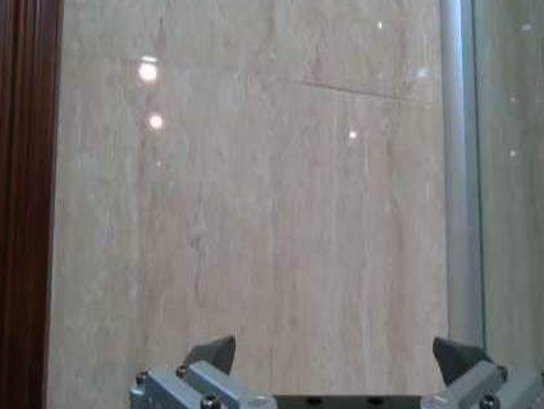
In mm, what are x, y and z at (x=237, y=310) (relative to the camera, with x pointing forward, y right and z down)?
(518, -41, 98)

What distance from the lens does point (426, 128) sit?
1.984 feet

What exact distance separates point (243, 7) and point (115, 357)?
1.179 feet

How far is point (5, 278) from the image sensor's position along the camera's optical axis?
44.9 cm

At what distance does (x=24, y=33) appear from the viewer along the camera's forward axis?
47.4cm

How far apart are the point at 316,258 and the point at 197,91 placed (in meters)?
0.220

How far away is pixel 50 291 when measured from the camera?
466 millimetres

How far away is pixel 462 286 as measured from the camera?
57.4 centimetres

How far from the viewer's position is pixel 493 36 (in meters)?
0.634

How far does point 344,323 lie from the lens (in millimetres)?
549

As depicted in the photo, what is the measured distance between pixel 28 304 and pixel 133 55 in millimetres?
237

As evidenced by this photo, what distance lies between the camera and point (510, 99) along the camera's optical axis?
24.96 inches

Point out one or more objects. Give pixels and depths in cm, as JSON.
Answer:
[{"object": "tiled wall", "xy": [260, 181], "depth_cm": 54.0}]

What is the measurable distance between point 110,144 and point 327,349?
12.84 inches

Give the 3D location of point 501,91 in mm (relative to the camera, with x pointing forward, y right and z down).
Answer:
(630, 367, -136)
